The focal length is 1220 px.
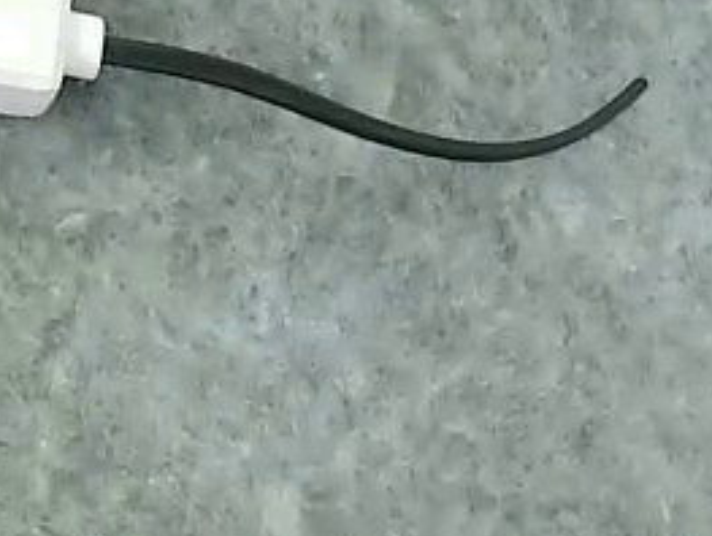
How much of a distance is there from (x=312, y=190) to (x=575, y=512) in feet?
0.287

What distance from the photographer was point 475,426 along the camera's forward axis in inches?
9.99

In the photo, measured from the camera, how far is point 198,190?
0.796ft

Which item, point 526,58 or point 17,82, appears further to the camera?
point 526,58

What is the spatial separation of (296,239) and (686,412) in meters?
0.096

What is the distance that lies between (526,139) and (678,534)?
9.2 cm

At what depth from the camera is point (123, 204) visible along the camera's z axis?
0.236 meters

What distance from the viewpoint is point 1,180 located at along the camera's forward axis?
0.750 ft

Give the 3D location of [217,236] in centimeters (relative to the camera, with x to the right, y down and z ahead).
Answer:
(-2.7, -0.6, 24.2)

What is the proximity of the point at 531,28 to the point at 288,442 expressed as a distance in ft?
0.359

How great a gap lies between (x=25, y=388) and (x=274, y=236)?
0.059 meters

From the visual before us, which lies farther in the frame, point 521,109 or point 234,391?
point 521,109

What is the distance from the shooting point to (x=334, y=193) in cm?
25.3

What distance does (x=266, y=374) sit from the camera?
0.786 feet

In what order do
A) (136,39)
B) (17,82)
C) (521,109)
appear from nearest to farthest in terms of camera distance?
(17,82) → (136,39) → (521,109)

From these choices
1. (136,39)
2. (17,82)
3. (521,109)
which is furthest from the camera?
(521,109)

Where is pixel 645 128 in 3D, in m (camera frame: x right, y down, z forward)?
(0.065, -0.031, 0.286)

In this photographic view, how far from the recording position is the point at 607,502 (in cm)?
26.2

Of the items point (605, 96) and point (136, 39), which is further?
point (605, 96)

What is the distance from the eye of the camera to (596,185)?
0.278 m

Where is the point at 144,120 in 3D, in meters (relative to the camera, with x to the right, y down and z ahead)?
(-0.041, -0.029, 0.242)

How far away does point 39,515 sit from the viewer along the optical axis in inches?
8.55

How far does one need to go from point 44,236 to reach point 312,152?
0.058 meters
